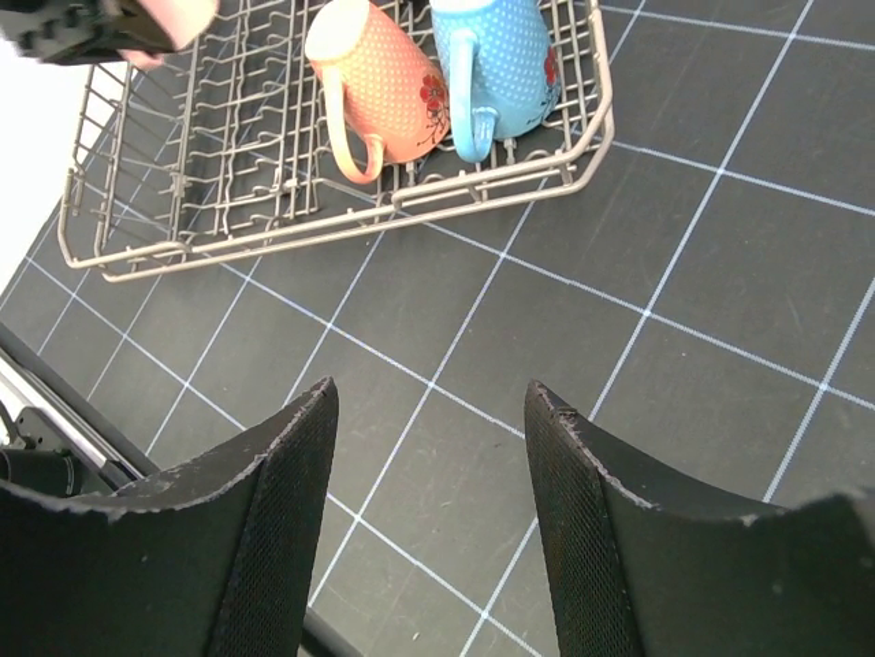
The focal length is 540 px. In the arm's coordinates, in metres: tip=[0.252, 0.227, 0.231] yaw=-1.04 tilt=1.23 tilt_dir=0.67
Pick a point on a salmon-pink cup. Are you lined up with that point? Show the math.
Salmon-pink cup: pixel (384, 88)
Going straight down, the gripper lands at: (563, 460)
Gap right in the picture ≈ -0.091 m
Gap up in the picture ≈ 0.246 m
Picture right, in the arm's axes = (cos(yaw), sin(yaw)) = (cos(-1.04), sin(-1.04)) = (0.506, -0.862)
Picture up, in the arm's axes = (-sin(yaw), cos(yaw)) = (0.862, 0.506)
Move = gap right × picture right + gap up × picture up = -0.091 × (0.506, -0.862) + 0.246 × (0.862, 0.506) = (0.166, 0.203) m
Target = tip + move = (0.252, 0.227) + (0.166, 0.203) = (0.418, 0.430) m
Length of the move = √(0.166² + 0.203²) = 0.262 m
Lined up (within 0.02 m)? 0.262 ≥ 0.02, so no
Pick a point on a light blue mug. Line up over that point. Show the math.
Light blue mug: pixel (496, 54)
Going straight down, the gripper lands at: (563, 460)
Gap right in the picture ≈ -0.008 m
Gap up in the picture ≈ 0.241 m
Picture right, in the arm's axes = (cos(yaw), sin(yaw)) = (cos(-1.04), sin(-1.04)) = (0.506, -0.862)
Picture up, in the arm's axes = (-sin(yaw), cos(yaw)) = (0.862, 0.506)
Move = gap right × picture right + gap up × picture up = -0.008 × (0.506, -0.862) + 0.241 × (0.862, 0.506) = (0.204, 0.129) m
Target = tip + move = (0.252, 0.227) + (0.204, 0.129) = (0.456, 0.356) m
Length of the move = √(0.204² + 0.129²) = 0.241 m
Lined up already (within 0.02 m)? 0.241 ≥ 0.02, so no
